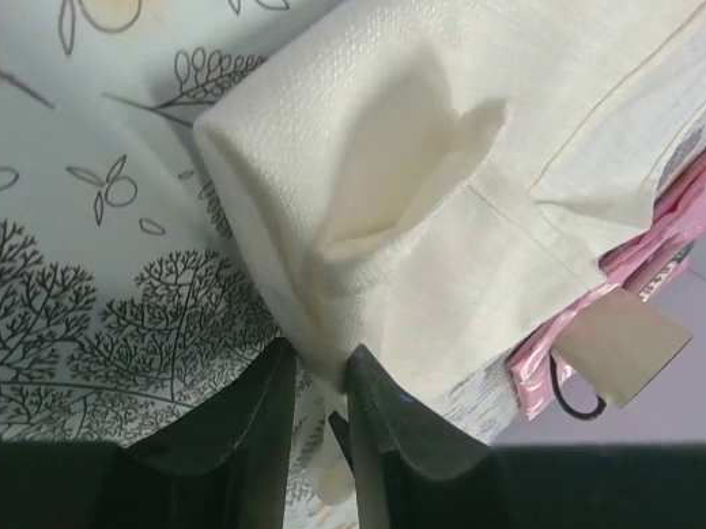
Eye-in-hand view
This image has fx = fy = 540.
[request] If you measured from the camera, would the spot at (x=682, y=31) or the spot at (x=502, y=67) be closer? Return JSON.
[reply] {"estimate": "spot at (x=502, y=67)"}
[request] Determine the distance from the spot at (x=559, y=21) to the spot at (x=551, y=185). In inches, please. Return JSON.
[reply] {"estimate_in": 3.2}
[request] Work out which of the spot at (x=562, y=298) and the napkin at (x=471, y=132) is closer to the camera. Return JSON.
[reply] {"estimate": "napkin at (x=471, y=132)"}
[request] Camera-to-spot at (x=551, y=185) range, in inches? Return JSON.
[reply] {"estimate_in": 8.5}
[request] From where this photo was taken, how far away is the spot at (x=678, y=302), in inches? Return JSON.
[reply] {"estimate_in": 35.8}
